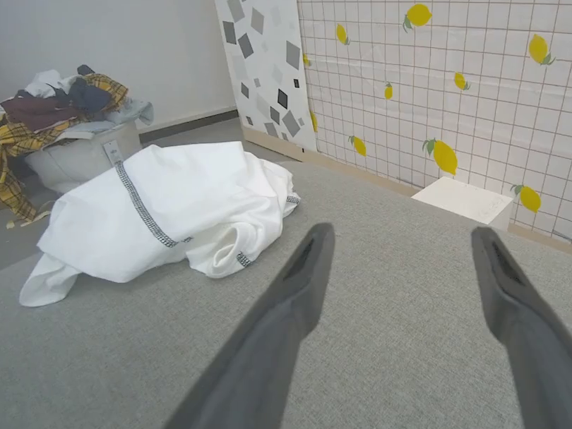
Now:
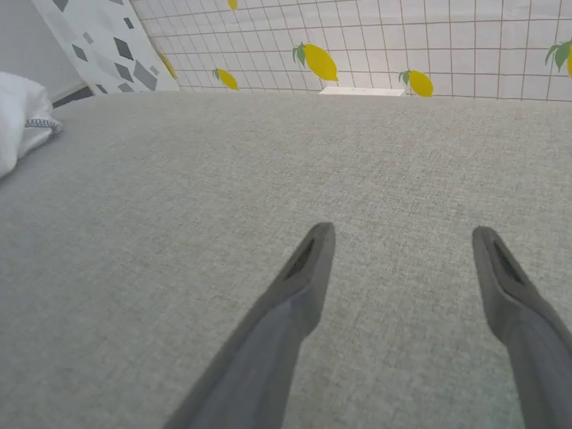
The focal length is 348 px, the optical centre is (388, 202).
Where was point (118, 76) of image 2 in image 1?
[268, 116]
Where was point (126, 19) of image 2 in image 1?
[295, 80]
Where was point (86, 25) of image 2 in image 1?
[260, 74]
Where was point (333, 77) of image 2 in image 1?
[452, 171]
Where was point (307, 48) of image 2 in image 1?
[437, 143]
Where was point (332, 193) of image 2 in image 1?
hidden
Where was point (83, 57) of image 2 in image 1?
[246, 94]
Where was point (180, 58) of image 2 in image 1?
[326, 119]
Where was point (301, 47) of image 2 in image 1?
[432, 141]
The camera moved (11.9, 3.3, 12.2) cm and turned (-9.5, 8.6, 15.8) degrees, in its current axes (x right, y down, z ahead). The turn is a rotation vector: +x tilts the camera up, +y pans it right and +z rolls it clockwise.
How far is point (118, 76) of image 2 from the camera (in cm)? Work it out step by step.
In image 1: (268, 116)
Lens distortion: too large to triangulate
Estimated depth ~ 121.0 cm
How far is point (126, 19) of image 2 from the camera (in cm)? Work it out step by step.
In image 1: (295, 80)
Lens distortion: too large to triangulate
Estimated depth ~ 100.9 cm
